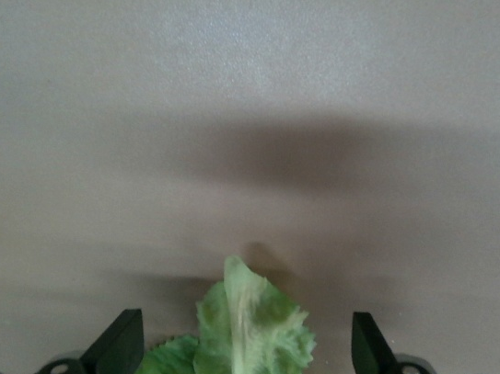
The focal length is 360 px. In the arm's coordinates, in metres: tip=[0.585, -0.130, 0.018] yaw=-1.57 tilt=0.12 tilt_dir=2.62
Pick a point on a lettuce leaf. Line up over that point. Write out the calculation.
Lettuce leaf: at (250, 355)
Spot straight below the gripper: (250, 320)
Offset right in the picture ~ -0.001 m
Offset up in the picture ~ -0.019 m
Picture right, in the arm's axes = (cos(yaw), sin(yaw)) = (cos(-1.57), sin(-1.57)) = (0.001, -1.000)
Picture up, in the arm's axes = (-sin(yaw), cos(yaw)) = (1.000, 0.001)
Move = offset right * picture right + offset up * picture up = -0.001 * (0.001, -1.000) + (-0.019) * (1.000, 0.001) = (-0.019, 0.001) m
New position = tip + move = (0.585, -0.130) + (-0.019, 0.001) = (0.566, -0.129) m
Distance to move = sqrt((-0.019)**2 + 0.001**2) = 0.019 m
Lined up before moving (within 0.02 m)? 0.019 < 0.02, so yes
